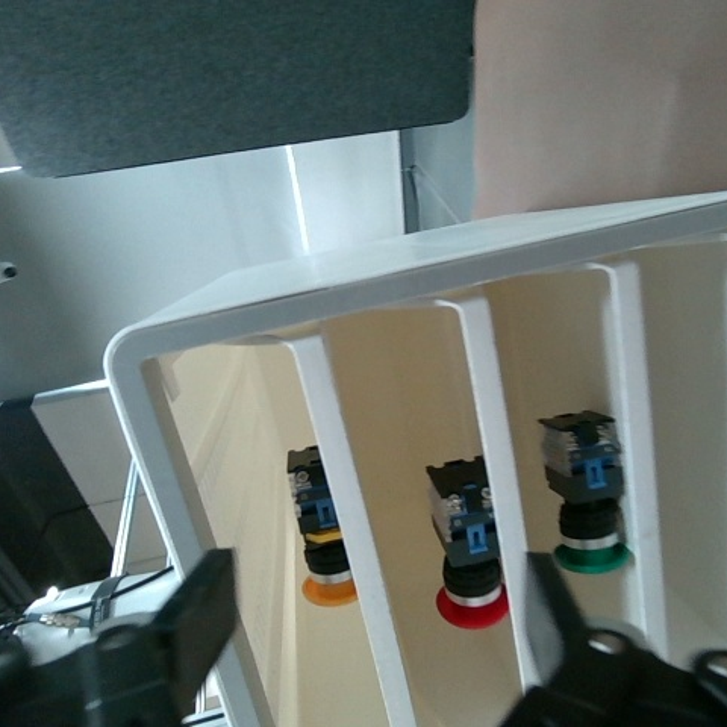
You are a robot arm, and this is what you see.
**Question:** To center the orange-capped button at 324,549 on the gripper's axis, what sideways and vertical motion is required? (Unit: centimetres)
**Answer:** Left by 3.5 centimetres / down by 3.8 centimetres

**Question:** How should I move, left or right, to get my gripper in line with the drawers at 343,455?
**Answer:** Left

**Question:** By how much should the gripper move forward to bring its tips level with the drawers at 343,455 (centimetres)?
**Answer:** 7.1 centimetres

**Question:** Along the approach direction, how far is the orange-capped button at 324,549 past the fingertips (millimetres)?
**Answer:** 126 millimetres

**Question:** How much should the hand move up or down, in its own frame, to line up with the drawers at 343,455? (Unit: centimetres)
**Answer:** Up by 2.2 centimetres

